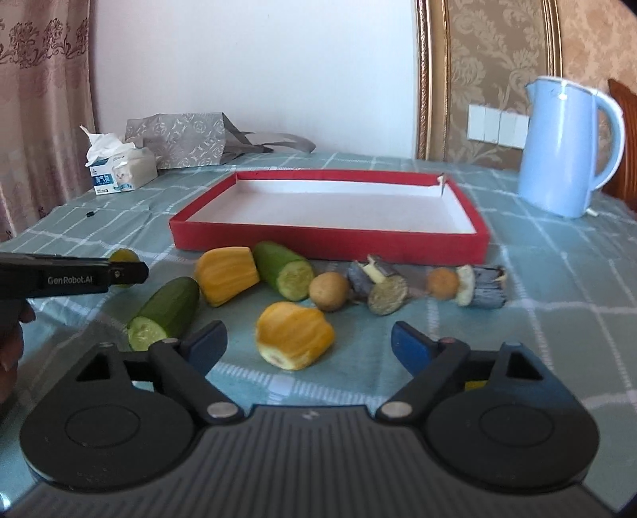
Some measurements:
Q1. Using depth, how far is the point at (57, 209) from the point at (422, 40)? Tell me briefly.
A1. I get 93.3 centimetres.

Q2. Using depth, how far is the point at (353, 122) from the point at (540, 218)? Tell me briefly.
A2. I get 58.0 centimetres.

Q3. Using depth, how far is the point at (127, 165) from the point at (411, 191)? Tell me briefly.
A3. I get 52.7 centimetres.

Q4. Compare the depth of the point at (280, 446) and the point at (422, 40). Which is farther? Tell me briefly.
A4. That's the point at (422, 40).

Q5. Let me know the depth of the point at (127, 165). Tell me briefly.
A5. Maybe 49.9 centimetres.

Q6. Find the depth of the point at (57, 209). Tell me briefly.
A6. Looks like 48.7 centimetres.

